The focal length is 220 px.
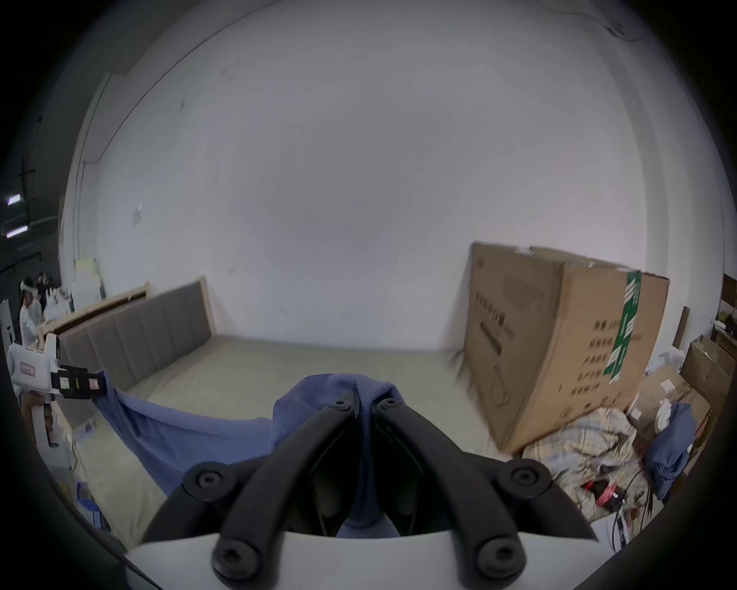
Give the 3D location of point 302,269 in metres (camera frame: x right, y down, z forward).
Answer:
(-0.323, -0.127, 1.022)

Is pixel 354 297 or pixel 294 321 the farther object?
pixel 294 321

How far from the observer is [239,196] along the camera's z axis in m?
0.972

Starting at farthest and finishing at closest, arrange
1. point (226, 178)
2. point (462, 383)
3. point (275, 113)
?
point (226, 178), point (275, 113), point (462, 383)

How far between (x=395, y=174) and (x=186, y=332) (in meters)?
1.388

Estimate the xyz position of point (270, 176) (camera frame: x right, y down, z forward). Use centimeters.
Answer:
(-49.1, -59.5, 91.9)

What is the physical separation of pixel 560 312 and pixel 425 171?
76.4 cm

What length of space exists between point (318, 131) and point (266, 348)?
3.665 feet

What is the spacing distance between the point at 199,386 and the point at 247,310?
55.1cm

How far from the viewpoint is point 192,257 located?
1127 mm

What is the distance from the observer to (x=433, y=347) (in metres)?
1.021

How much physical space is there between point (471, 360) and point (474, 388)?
15.0 centimetres

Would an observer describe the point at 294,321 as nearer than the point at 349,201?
No

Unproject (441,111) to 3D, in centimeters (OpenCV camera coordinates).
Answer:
(32.2, -81.7, 70.9)

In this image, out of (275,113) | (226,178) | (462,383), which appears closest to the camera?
(462,383)

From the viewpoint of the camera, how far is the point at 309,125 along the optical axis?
819mm

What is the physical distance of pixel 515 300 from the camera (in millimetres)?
479

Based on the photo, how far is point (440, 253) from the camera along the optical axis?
90.0 centimetres

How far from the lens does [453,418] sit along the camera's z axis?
1.873ft

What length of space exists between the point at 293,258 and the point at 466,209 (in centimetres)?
82.5

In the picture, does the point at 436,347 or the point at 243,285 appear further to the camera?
the point at 243,285

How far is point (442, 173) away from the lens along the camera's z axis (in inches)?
31.52

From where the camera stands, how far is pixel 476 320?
0.800 m
